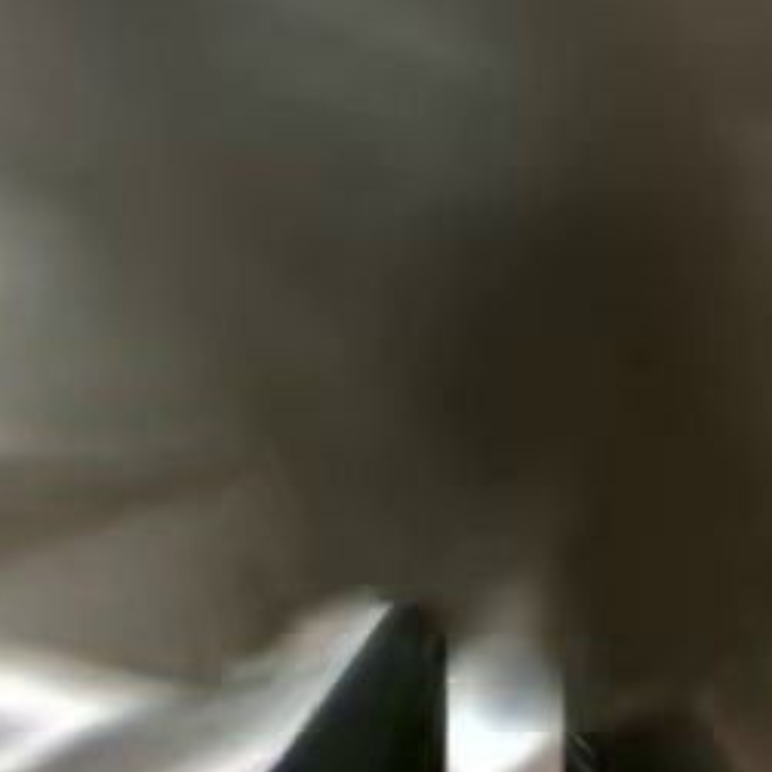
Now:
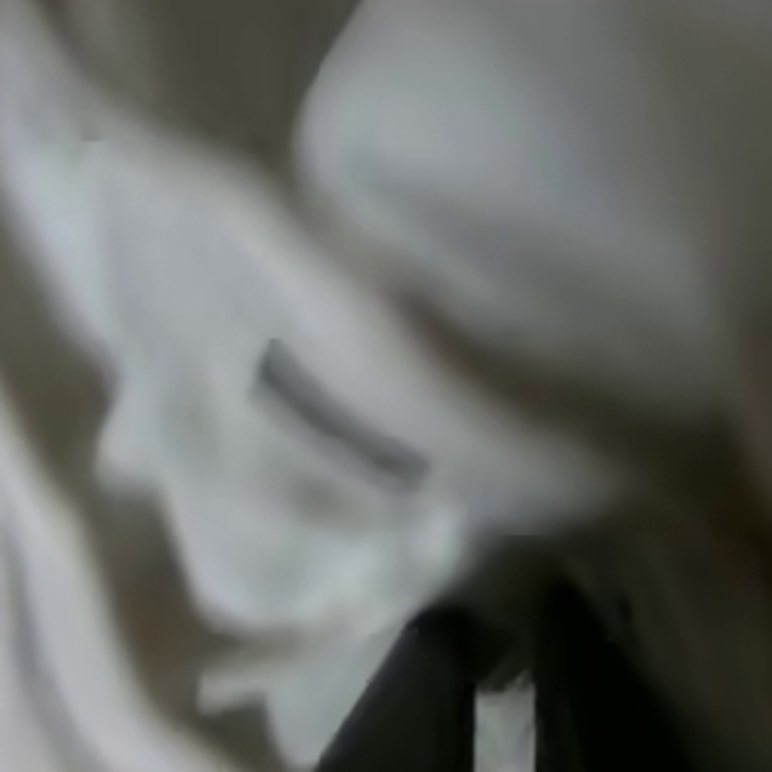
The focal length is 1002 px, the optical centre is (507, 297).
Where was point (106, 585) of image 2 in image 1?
out of view
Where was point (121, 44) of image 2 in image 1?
out of view
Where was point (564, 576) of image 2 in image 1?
moved
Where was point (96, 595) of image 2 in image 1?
out of view
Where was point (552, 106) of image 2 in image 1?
out of view
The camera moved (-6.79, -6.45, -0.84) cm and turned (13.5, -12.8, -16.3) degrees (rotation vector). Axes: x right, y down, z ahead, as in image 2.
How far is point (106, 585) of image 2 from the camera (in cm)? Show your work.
Match in image 1: out of view, so can't triangulate
Depth by eye ≈ 9.8 cm
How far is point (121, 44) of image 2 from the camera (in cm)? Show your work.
Match in image 1: out of view, so can't triangulate
Depth by eye ≈ 9.2 cm
